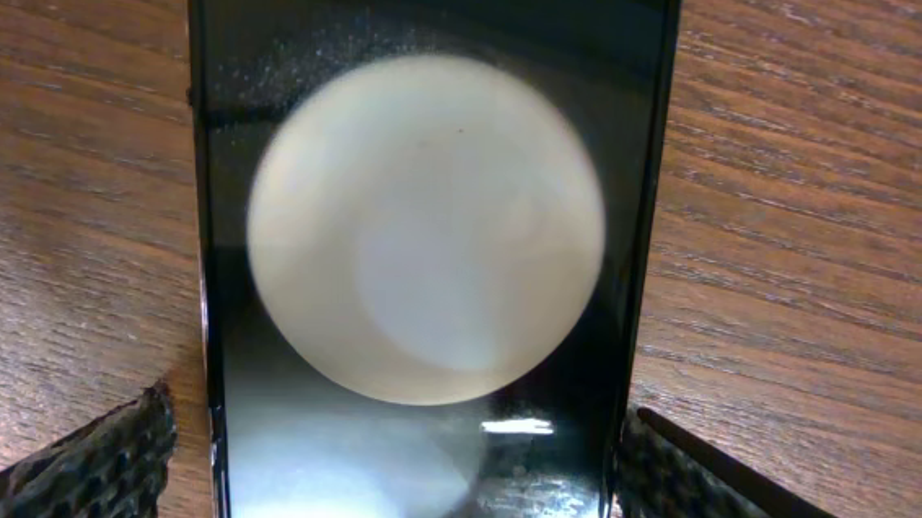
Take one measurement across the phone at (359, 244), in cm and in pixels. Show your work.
Physical size ≈ 7.6 cm
Edges: (201, 244), (647, 244)
Apparent size = 647 - 201 = 446 px
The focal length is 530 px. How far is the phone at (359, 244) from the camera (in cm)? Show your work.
Depth = focal length · physical size / apparent size = 530 · 7.6 / 446 = 9.0 cm
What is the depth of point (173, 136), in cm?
9.1
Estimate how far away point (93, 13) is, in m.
0.09
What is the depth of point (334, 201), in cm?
8.6
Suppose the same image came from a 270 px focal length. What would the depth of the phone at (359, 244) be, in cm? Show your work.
Depth = focal length · physical size / apparent size = 270 · 7.6 / 446 = 4.6 cm
